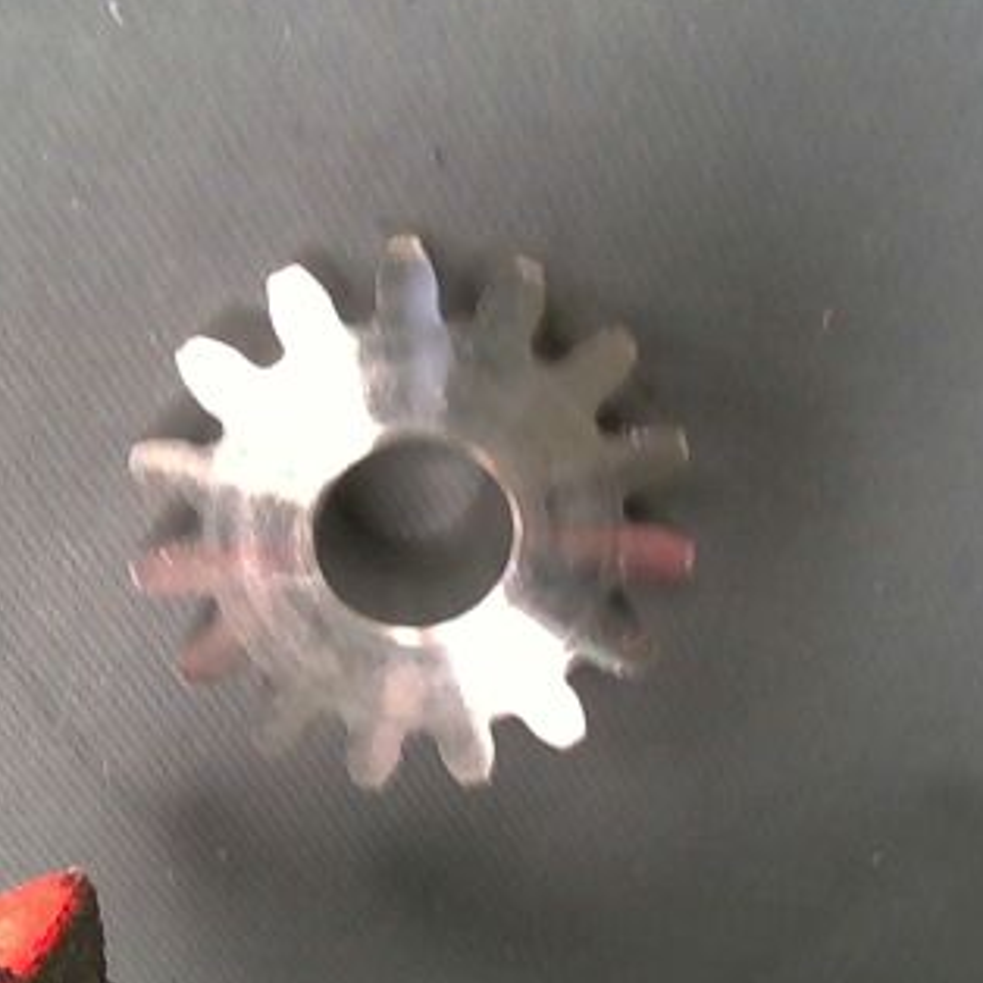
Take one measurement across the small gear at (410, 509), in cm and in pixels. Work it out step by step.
True span ≈ 3.9 cm
Edges: (209, 338), (593, 665)
Span in the image = √((593 − 209)² + (665 − 338)²) = 504 px
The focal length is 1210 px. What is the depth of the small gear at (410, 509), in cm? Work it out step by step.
Depth = focal length × true span ÷ span in the image = 1210 × 3.9 ÷ 504 = 9.4 cm
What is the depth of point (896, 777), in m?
0.13
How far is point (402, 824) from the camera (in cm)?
12.6
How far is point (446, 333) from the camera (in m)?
0.09
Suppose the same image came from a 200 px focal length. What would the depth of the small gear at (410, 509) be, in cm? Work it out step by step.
Depth = focal length × true span ÷ span in the image = 200 × 3.9 ÷ 504 = 1.5 cm
